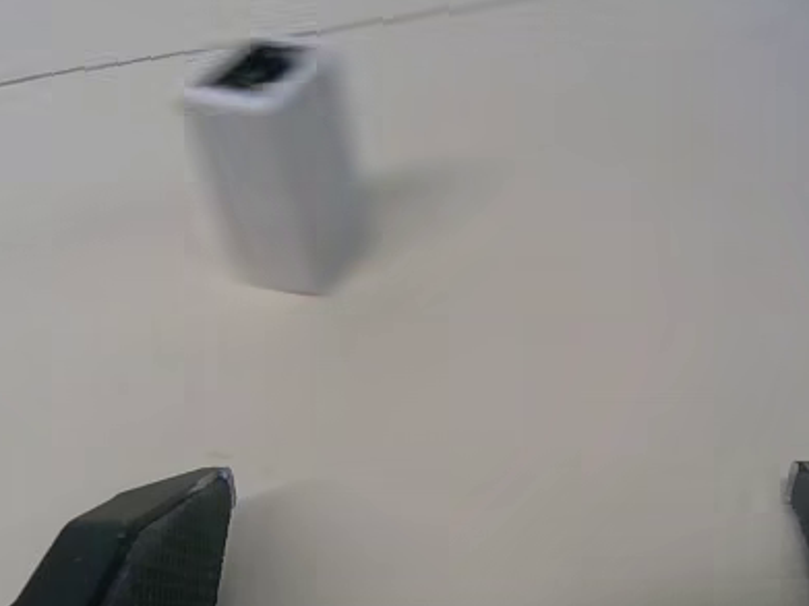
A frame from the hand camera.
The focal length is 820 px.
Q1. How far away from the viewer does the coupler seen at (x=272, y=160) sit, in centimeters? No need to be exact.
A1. Roughly 12 centimeters.

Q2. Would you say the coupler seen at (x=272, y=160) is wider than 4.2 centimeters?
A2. No.

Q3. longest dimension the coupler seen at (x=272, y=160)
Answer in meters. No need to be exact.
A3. Roughly 0.04 meters.

